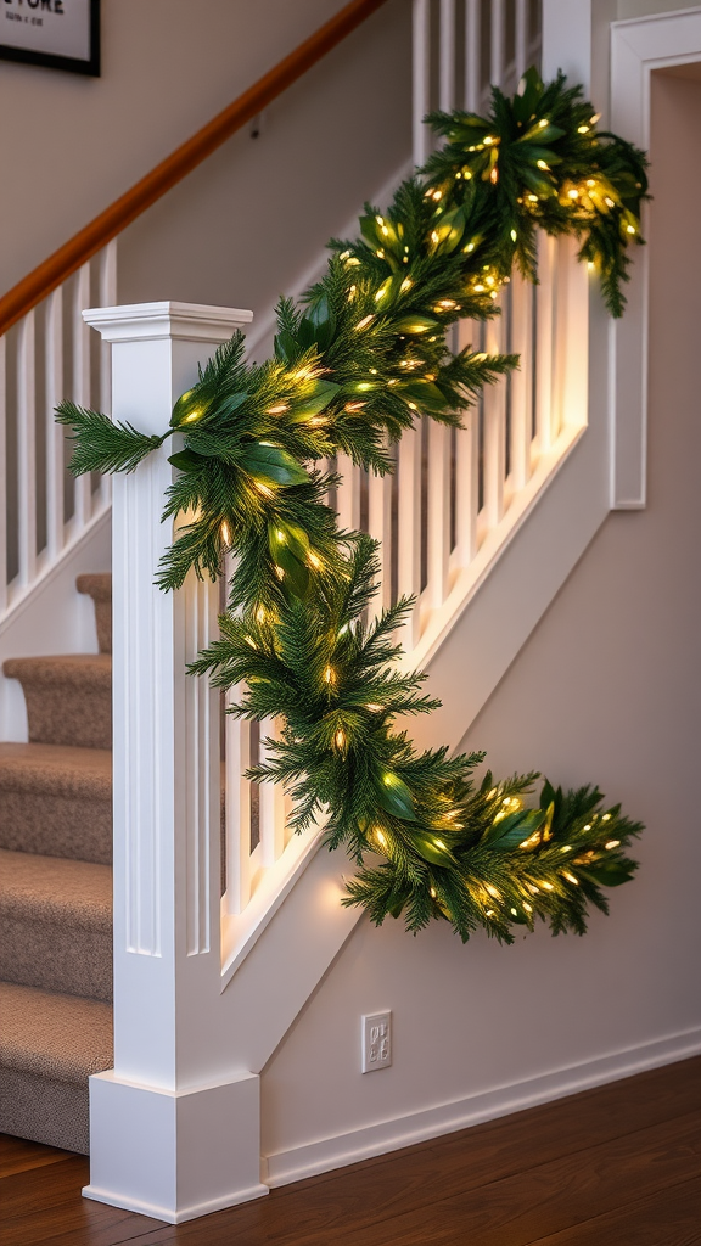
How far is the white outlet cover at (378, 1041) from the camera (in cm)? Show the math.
Edges: (376, 1012), (376, 1070)
Actual size ≈ 10.9 cm
Apparent size = 1070 - 1012 = 58 px
Focal length ≈ 1550 px
Depth = focal length · actual size / apparent size = 1550 · 10.9 / 58 = 291.3 cm
